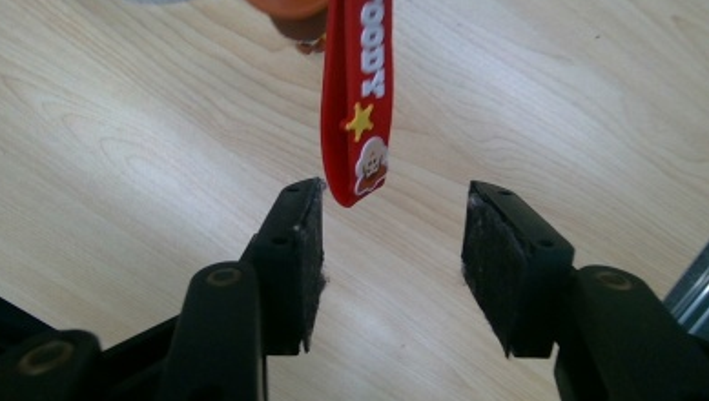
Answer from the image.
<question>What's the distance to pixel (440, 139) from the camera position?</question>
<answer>27.6 centimetres</answer>
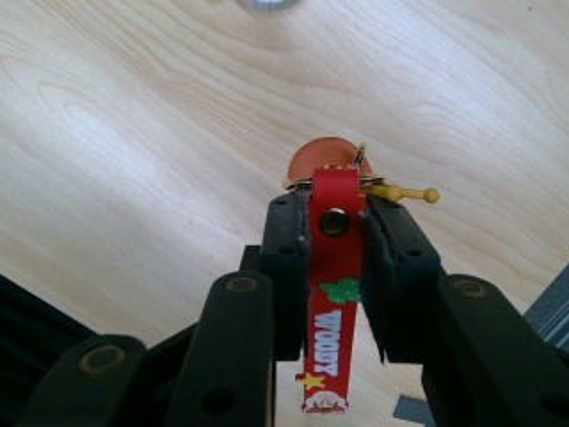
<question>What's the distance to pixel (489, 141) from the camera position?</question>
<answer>28.4 centimetres</answer>
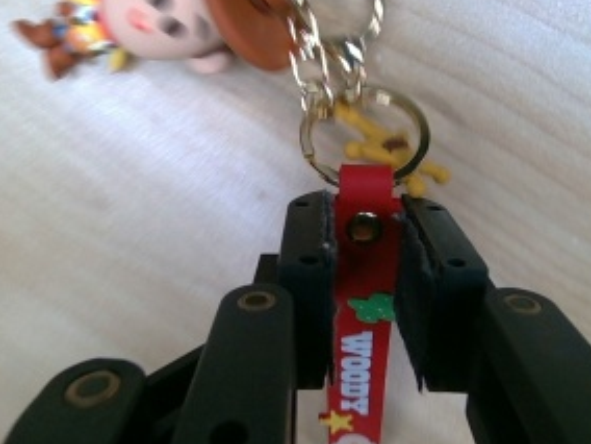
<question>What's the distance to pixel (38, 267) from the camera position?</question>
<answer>15.2 centimetres</answer>
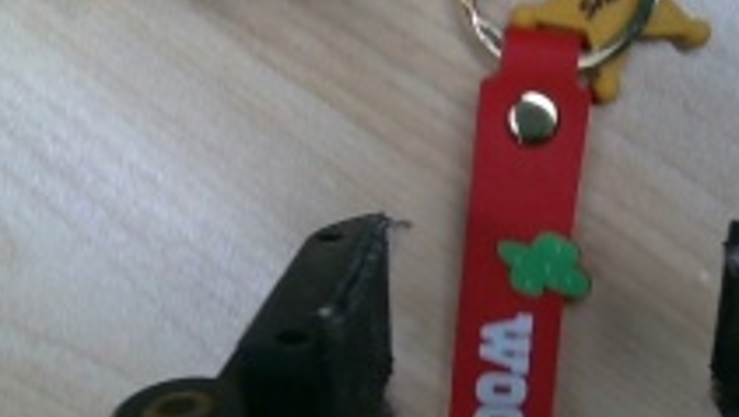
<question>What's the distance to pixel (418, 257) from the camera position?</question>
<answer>12.2 centimetres</answer>
